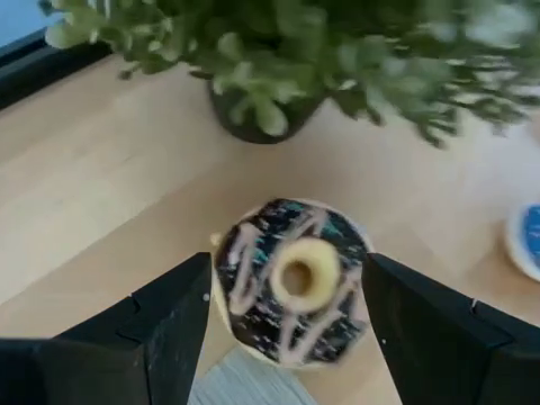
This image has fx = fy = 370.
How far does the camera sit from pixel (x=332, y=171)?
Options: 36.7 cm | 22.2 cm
22.2 cm
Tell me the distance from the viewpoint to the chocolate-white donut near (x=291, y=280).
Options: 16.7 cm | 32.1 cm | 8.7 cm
16.7 cm
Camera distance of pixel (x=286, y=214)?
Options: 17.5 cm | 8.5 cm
17.5 cm
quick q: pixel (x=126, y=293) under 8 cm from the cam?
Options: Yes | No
No
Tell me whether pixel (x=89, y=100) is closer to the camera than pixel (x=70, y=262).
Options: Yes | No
No
